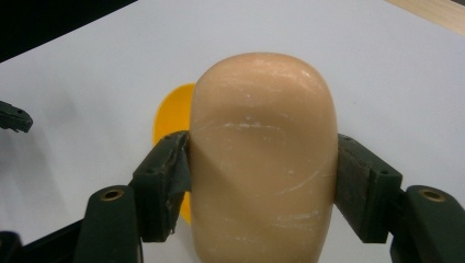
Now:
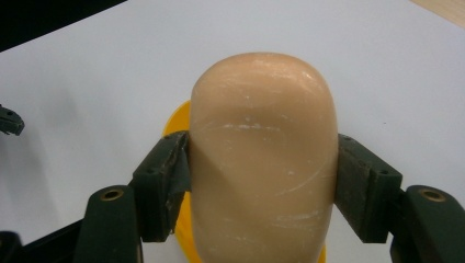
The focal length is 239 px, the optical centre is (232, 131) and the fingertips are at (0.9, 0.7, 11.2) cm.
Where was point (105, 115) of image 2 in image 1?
[104, 113]
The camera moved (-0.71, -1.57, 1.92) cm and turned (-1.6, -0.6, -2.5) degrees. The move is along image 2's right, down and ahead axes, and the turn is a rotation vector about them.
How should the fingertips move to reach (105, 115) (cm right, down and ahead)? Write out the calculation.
Same point in image 1: (104, 113)
Lens distortion: small
Corrected for the turn = (104, 113) rotated by (1.6, 0.6, 2.5) degrees = (108, 101)
Shift in y = 101 − 115 = -14 px
Pixels from centre = 101 − 131 = -30 px
Depth = (focal length × move down − pixels from centre × move ahead) ÷ shift = (239 × (-1.57) − (-30) × 1.92) ÷ (-14) = (-375.23 − (-57.6)) ÷ (-14) = -317.63 ÷ (-14) = 22.7 cm
Right of the camera = (x − centre x) × depth ÷ focal length = (105 − 232) × 22.7 ÷ 239 = -12.1 cm
Down from the camera = (y − centre y) × depth ÷ focal length = (115 − 131) × 22.7 ÷ 239 = -1.5 cm
Offset = (right, down, depth) − fingertips = (-12.1, -1.5, 22.7) − (0.9, 0.7, 11.2) = (-13.0, -2.2, 11.5) cm
Is that point where the fingertips would close? no
